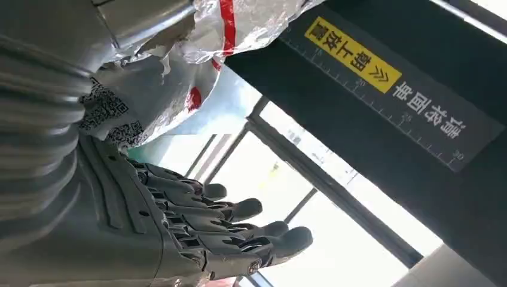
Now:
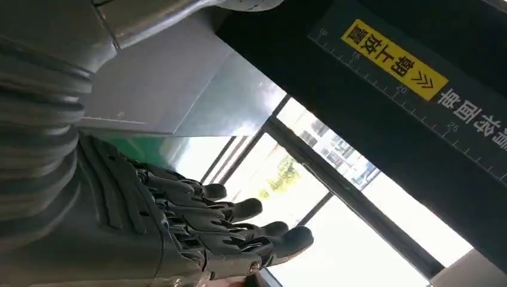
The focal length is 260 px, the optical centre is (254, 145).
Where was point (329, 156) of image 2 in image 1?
[312, 154]
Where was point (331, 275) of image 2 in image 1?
[317, 270]
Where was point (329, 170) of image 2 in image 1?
[312, 166]
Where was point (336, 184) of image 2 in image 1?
[319, 180]
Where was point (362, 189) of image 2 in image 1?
[346, 185]
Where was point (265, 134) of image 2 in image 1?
[249, 132]
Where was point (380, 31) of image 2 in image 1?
[340, 29]
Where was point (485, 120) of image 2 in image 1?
[434, 110]
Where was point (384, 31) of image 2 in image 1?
[344, 29]
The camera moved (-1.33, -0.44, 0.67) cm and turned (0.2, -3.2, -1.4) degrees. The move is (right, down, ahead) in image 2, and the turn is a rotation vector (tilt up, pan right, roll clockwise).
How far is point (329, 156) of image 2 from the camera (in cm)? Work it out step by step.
Same point in image 1: (312, 154)
Lens distortion: small
Corrected for the turn = (312, 154) rotated by (-0.2, 3.2, 1.4) degrees = (327, 157)
Shift in x = 327 − 329 = -2 px, too small to triangulate
Estimated depth ≈ 273.2 cm
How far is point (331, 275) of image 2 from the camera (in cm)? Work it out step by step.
Same point in image 1: (317, 270)
Lens distortion: small
Corrected for the turn = (317, 270) rotated by (-0.2, 3.2, 1.4) degrees = (330, 275)
Shift in x = 330 − 331 = -1 px, too small to triangulate
Estimated depth ≈ 263.3 cm
